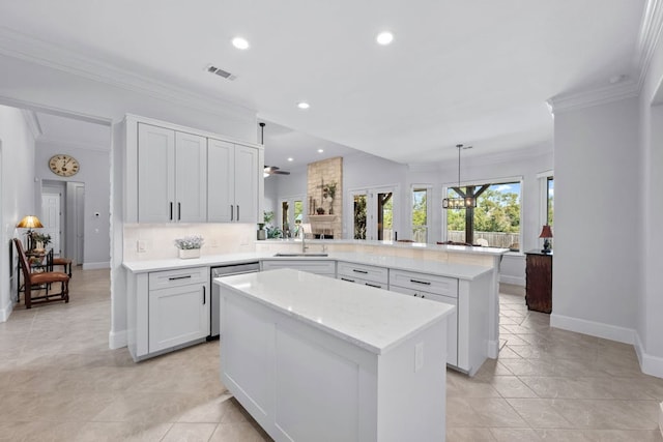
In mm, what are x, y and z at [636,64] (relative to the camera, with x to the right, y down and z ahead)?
(2853, -1463, 2787)

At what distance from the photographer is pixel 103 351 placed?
2955 mm

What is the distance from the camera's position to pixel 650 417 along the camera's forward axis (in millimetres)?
2010

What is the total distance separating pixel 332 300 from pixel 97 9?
8.68ft

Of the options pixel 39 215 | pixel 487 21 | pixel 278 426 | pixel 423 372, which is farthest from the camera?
pixel 39 215

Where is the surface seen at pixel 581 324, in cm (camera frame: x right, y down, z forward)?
(289, 120, 345)

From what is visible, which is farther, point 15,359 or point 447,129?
point 447,129

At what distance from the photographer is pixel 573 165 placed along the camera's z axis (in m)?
3.50

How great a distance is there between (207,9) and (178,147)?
1.48 meters

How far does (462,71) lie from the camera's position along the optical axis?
9.78ft

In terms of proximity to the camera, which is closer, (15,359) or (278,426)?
(278,426)

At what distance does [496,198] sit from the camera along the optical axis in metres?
6.73

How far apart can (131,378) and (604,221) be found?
492 centimetres

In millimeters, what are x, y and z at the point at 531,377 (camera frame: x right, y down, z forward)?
(1688, 1317, 2510)

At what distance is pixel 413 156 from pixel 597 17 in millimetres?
4598

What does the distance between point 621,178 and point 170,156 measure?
481 centimetres

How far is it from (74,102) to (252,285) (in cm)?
258

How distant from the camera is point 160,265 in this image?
2891mm

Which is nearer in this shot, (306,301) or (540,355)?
(306,301)

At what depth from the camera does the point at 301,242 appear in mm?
4129

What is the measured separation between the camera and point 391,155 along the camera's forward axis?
6.71 meters

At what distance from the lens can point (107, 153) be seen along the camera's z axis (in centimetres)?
784

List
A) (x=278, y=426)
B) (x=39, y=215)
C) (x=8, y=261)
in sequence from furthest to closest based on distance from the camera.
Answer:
(x=39, y=215), (x=8, y=261), (x=278, y=426)
